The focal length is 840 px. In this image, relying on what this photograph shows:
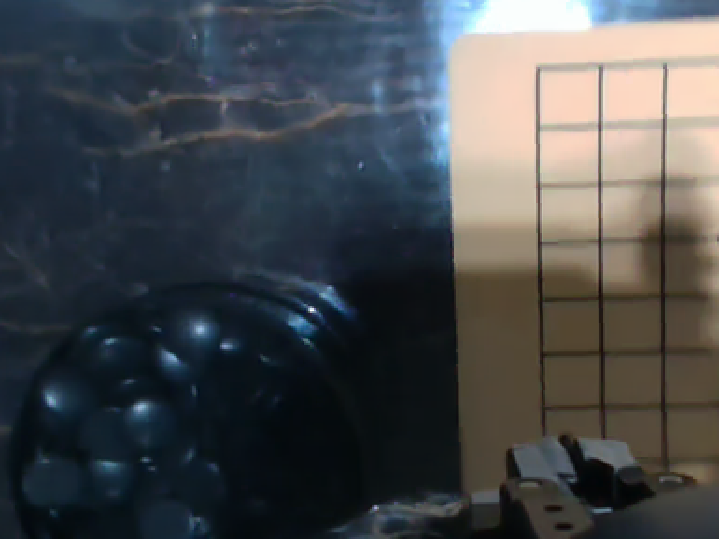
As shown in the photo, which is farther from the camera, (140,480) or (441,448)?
(441,448)

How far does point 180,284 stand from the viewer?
0.346m

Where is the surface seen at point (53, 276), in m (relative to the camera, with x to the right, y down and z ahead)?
(-0.123, 0.003, 0.352)

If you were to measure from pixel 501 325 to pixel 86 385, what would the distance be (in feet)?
0.509

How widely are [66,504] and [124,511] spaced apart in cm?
2.0

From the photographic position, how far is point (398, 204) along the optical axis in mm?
332

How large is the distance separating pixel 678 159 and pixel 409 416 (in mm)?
146

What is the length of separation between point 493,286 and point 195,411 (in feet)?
0.402

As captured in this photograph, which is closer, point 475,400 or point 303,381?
point 303,381

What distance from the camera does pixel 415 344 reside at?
338 mm

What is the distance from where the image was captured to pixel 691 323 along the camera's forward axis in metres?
0.324

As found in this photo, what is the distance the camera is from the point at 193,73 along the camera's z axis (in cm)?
33.4

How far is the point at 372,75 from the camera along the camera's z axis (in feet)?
1.070

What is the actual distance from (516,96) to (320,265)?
3.99 inches

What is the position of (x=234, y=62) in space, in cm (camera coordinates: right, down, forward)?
(-4.8, -8.0, 33.2)

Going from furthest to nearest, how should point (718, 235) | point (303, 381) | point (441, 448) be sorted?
point (441, 448), point (718, 235), point (303, 381)

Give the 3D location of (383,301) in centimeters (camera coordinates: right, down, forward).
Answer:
(1.0, 1.3, 33.7)

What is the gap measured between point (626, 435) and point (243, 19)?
222mm

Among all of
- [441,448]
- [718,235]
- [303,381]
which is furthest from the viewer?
[441,448]

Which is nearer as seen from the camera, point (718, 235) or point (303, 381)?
point (303, 381)

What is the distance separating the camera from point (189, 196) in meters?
0.341

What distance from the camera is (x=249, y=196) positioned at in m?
0.338

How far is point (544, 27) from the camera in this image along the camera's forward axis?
12.45 inches
